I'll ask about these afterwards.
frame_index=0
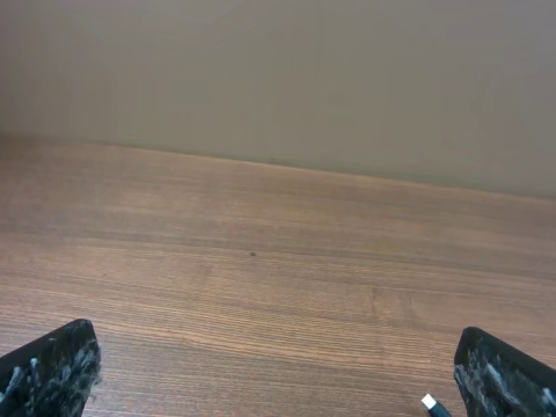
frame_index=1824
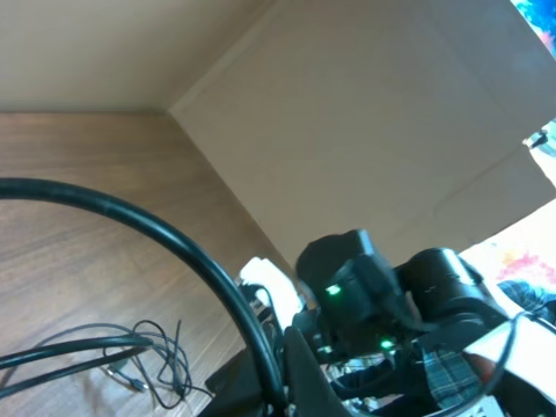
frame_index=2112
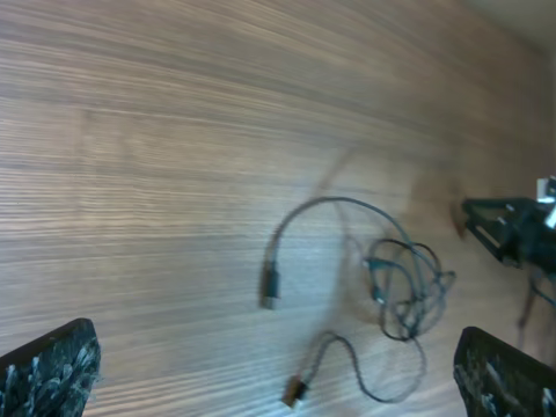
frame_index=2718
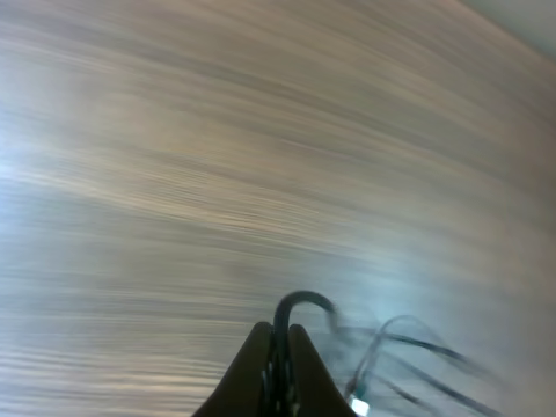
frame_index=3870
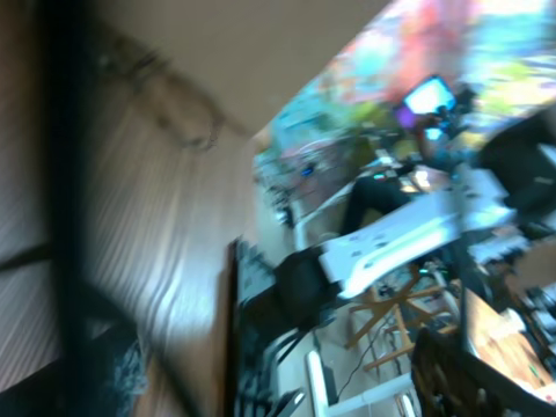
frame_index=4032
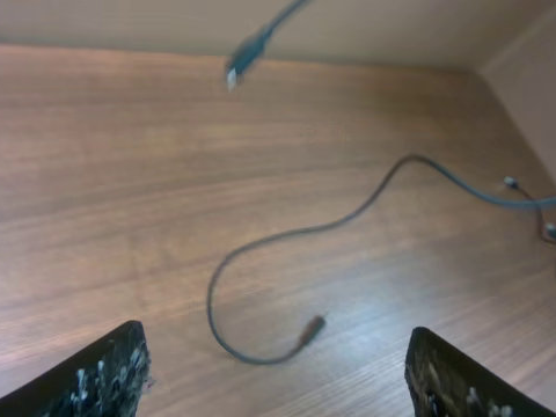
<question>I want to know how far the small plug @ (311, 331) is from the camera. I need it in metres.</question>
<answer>0.456</answer>
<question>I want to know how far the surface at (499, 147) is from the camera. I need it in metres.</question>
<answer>0.851</answer>
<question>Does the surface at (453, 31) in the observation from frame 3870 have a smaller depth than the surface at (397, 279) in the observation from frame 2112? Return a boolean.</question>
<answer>False</answer>
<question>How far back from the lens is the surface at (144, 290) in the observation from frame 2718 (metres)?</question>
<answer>0.322</answer>
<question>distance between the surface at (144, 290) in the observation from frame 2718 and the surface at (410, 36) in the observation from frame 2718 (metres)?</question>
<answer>0.434</answer>
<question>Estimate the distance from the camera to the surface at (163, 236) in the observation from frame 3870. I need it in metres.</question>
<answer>0.507</answer>
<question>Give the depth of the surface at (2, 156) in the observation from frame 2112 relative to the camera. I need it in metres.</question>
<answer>0.269</answer>
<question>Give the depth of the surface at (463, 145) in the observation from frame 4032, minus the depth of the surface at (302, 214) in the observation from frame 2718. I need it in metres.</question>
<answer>0.402</answer>
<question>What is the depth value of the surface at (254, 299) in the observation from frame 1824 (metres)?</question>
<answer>0.381</answer>
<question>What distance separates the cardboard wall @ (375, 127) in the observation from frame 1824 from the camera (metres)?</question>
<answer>0.930</answer>
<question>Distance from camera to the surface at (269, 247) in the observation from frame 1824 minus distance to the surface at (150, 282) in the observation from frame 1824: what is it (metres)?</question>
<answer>0.425</answer>
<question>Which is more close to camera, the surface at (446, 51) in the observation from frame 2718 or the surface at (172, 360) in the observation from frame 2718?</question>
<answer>surface at (172, 360) in the observation from frame 2718</answer>
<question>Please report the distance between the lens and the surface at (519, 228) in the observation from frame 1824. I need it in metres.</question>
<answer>2.002</answer>
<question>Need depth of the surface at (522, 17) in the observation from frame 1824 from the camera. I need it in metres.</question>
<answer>0.786</answer>
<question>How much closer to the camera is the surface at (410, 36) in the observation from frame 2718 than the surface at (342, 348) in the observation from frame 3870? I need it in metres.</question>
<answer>1.800</answer>
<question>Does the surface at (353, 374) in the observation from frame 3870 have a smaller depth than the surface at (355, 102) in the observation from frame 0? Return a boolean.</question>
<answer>False</answer>
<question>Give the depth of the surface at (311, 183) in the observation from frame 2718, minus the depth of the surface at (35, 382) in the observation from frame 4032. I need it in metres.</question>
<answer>0.336</answer>
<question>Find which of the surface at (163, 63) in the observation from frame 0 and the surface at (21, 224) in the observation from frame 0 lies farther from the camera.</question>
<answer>surface at (163, 63) in the observation from frame 0</answer>
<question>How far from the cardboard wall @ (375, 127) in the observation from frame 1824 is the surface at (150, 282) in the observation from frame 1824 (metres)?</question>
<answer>0.635</answer>
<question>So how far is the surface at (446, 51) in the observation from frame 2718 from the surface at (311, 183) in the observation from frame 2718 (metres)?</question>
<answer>0.287</answer>
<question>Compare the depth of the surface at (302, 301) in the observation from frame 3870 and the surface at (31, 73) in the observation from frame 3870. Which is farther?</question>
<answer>surface at (31, 73) in the observation from frame 3870</answer>
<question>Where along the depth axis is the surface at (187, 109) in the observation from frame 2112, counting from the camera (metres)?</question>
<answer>0.347</answer>
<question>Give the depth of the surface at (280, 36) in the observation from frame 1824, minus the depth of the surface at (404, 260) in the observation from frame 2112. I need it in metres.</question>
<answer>0.421</answer>
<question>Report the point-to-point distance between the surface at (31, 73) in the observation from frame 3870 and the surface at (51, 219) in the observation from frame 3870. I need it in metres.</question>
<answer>0.231</answer>
